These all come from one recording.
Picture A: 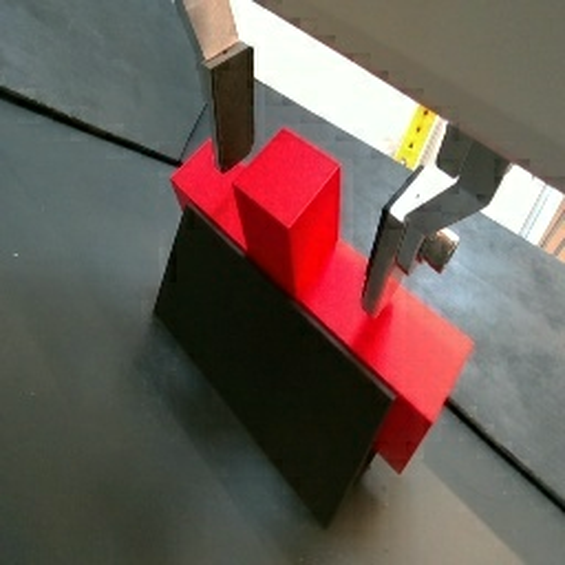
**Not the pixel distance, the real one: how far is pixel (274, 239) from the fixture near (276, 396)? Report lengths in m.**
0.050

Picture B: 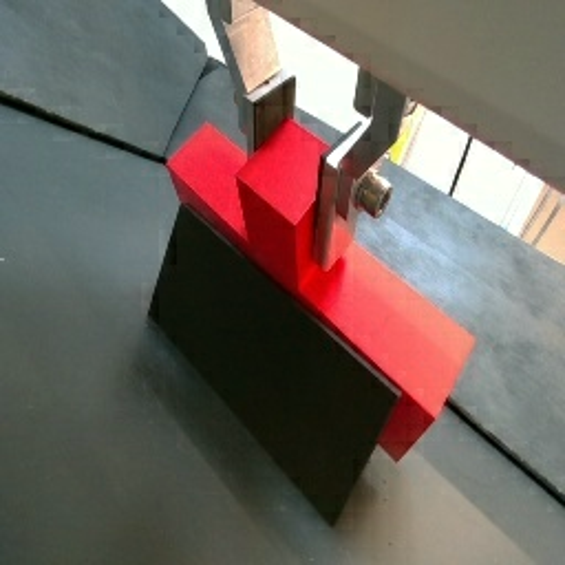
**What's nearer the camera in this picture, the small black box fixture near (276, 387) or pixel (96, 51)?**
small black box fixture near (276, 387)

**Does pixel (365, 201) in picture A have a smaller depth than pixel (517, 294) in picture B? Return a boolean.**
false

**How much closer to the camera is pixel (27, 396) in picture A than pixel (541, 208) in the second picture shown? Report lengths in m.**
0.337

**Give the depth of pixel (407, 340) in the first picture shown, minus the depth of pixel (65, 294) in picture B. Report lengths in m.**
-0.026

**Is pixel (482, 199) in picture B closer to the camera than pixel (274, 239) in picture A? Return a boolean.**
false

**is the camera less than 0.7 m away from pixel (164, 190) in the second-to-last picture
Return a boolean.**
true

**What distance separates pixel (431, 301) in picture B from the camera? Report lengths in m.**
0.369

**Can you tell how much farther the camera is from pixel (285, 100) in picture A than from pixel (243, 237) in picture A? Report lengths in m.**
0.399

